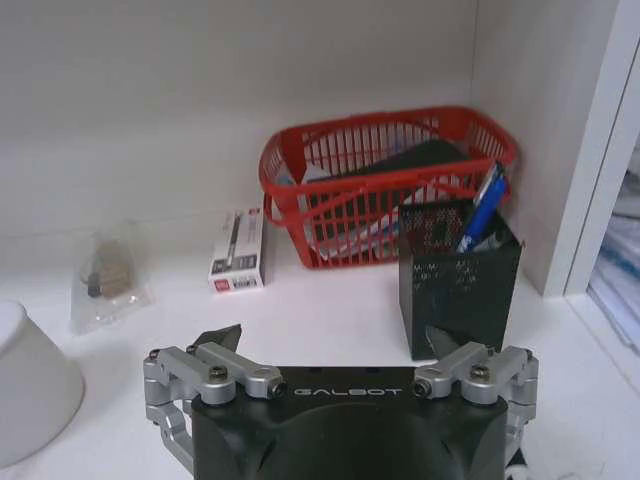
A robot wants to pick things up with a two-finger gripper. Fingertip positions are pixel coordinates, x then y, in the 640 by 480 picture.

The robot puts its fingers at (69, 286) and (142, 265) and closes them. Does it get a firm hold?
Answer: Yes

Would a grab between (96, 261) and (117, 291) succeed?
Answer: No

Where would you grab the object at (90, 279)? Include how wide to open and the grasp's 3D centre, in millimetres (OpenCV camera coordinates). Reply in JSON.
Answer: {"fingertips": [[68, 281], [141, 256]], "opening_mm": 90, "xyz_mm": [-266, 34, 493]}

